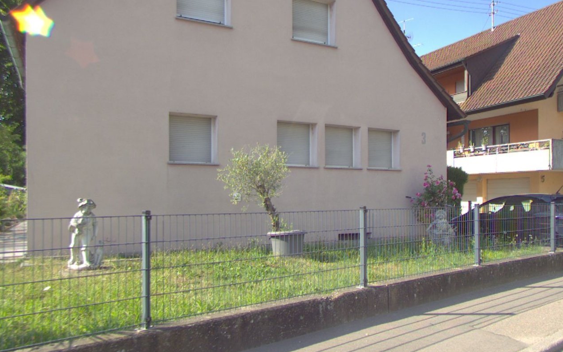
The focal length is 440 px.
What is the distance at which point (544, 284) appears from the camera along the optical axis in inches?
295

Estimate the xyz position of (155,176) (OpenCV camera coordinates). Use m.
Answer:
(-2.44, 0.00, 8.55)

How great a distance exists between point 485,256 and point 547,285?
108 centimetres

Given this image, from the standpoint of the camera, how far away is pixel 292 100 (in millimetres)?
9893

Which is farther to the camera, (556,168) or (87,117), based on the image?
(556,168)

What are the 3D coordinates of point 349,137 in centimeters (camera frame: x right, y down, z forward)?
(168, -90, 1087)

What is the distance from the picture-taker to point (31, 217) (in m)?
7.63

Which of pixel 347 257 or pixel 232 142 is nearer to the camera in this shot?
pixel 347 257

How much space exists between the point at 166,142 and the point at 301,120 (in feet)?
10.1

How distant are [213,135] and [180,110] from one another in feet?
2.93

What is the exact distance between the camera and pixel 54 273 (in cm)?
628

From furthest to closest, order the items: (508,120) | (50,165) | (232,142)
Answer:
(508,120), (232,142), (50,165)

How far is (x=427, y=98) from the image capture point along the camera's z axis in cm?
1169

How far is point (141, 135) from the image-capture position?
8463mm

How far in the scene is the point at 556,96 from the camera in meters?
20.3

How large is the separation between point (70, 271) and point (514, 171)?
20.4m

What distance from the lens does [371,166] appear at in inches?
439

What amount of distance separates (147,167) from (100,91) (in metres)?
1.54

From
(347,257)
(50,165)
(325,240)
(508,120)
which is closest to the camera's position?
(347,257)

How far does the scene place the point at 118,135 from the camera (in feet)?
27.2

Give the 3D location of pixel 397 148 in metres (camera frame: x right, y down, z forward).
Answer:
(3.00, -0.68, 11.41)

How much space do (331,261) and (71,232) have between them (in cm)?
403

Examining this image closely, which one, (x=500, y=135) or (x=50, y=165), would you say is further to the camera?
(x=500, y=135)
